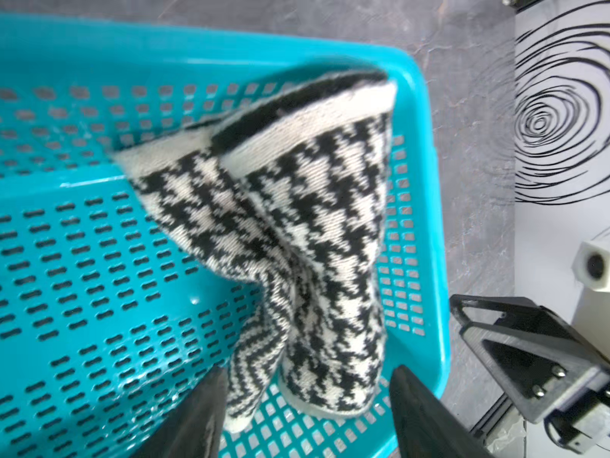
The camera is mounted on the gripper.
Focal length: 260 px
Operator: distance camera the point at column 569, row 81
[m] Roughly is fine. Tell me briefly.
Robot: Somewhere near 0.46 metres.
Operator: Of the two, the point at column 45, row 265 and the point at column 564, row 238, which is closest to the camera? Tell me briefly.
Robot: The point at column 45, row 265, I think.
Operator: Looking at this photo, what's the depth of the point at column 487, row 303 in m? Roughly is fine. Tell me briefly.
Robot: 0.24 metres or so.
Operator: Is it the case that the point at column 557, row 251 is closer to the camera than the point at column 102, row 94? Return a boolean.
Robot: False
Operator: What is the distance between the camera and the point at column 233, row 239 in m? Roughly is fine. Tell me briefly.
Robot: About 0.17 metres.
